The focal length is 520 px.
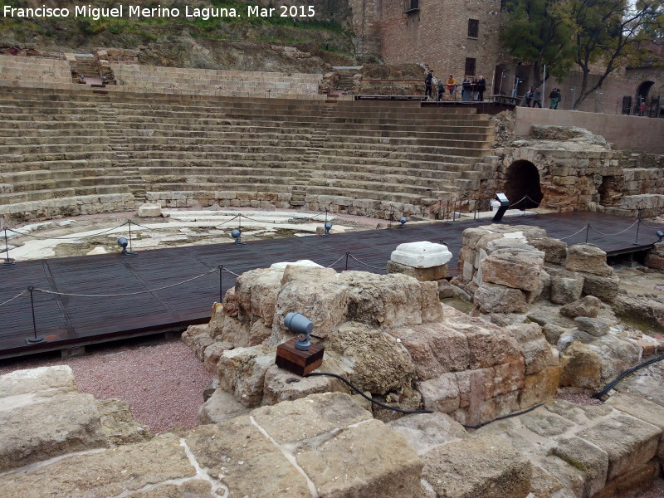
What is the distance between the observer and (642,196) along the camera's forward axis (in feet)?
51.0

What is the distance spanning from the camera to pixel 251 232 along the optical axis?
12.2 m

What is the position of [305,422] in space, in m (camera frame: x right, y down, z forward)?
(-0.16, 1.01, 2.99)

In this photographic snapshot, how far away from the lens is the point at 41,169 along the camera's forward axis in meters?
14.2

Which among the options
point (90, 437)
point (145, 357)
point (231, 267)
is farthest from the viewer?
point (231, 267)

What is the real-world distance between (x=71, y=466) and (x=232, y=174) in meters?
14.2

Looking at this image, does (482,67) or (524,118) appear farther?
(482,67)

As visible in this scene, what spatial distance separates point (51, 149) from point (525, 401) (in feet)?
48.4

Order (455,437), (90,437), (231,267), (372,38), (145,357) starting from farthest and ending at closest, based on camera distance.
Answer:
(372,38) > (231,267) > (145,357) > (455,437) > (90,437)

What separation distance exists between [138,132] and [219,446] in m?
15.9

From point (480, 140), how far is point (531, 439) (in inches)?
508

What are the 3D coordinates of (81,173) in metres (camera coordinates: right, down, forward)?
(-7.19, -2.16, 14.80)

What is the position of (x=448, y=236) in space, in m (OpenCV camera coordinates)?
(2.58, -0.27, 11.41)

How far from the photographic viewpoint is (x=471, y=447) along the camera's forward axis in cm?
345

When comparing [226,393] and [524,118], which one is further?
[524,118]

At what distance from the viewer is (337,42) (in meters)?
32.4

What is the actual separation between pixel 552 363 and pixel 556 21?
87.3ft

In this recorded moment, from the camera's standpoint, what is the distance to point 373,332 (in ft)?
13.9

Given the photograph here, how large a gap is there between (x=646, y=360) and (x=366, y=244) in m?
5.84

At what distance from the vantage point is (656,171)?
16.7 m

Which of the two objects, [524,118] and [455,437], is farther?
[524,118]

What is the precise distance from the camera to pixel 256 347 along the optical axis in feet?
14.2

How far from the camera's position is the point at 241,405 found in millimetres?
3881
